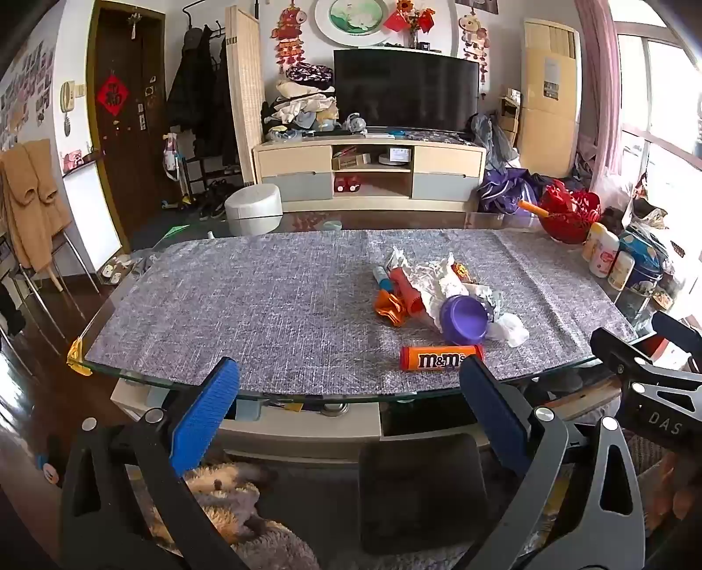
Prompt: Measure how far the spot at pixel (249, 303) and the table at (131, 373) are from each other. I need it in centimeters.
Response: Straight line: 23 centimeters.

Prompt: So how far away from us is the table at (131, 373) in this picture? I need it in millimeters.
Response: Estimated at 281 millimeters.

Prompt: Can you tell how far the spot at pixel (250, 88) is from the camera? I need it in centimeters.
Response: 132 centimeters or so.

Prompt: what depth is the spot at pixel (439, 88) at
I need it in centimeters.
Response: The spot at pixel (439, 88) sits about 153 centimeters away.

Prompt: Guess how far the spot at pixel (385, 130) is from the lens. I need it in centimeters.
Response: Close to 168 centimeters.

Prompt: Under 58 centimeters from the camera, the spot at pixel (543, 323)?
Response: yes

